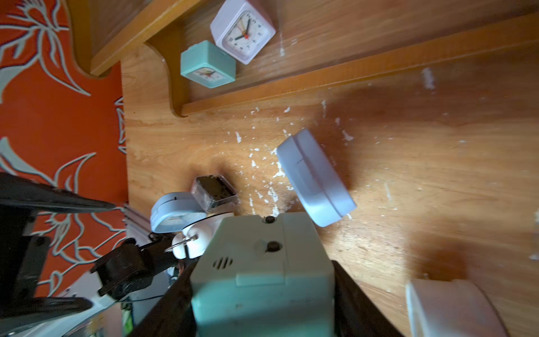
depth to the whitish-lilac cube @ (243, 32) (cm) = 24
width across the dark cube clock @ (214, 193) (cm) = 7
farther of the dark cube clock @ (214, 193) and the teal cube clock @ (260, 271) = dark cube clock
